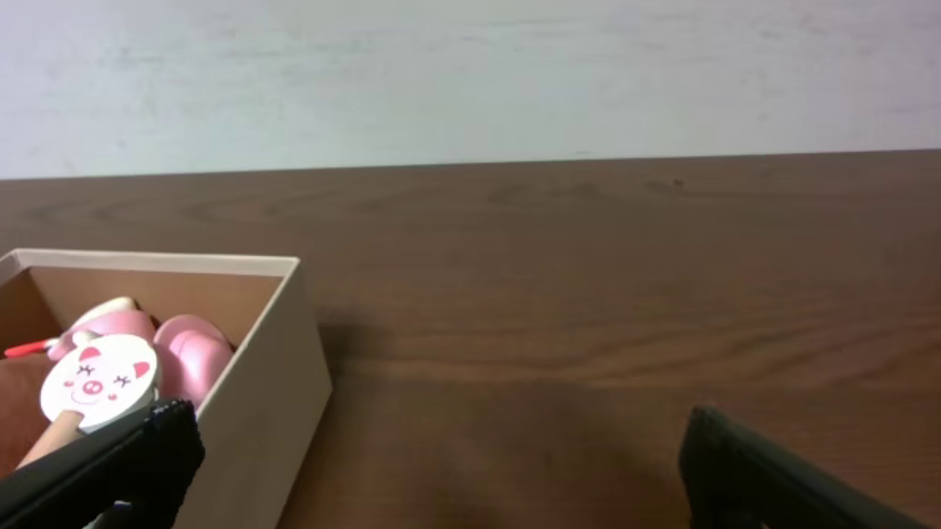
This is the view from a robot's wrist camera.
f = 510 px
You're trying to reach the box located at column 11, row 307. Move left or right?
Left
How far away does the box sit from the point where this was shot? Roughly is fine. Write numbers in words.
Two hundred ninety-five millimetres
